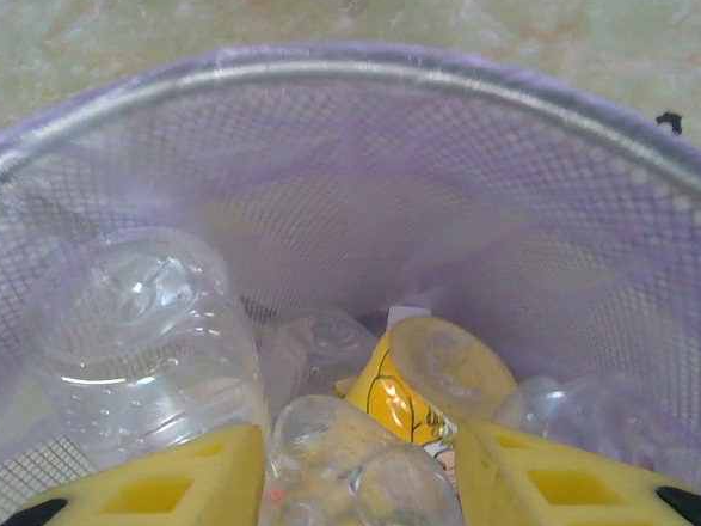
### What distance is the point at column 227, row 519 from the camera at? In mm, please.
Estimated at 70 mm.

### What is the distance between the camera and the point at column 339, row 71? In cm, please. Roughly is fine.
Maybe 11 cm.

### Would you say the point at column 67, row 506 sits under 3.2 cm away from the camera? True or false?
False.

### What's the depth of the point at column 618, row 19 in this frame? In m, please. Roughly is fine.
It's roughly 0.39 m from the lens.

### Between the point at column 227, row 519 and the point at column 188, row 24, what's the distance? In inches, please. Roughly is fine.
Around 21 in, point to point.

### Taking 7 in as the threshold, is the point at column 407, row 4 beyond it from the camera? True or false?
True.

